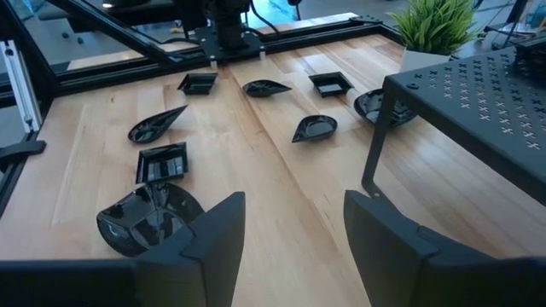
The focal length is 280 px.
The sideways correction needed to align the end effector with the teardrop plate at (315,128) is 2.0 inches to the right.
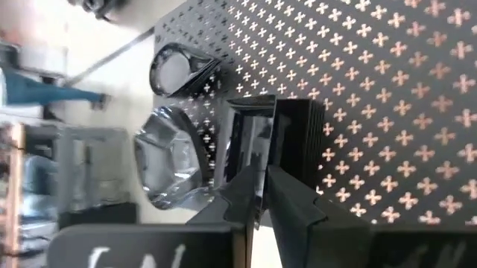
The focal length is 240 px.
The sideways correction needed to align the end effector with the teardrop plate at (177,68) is 2.9 inches to the left.
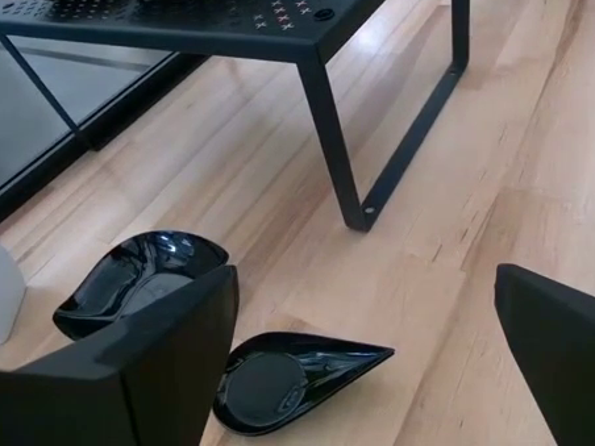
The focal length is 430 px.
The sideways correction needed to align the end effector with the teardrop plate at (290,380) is 1.3 inches to the left.
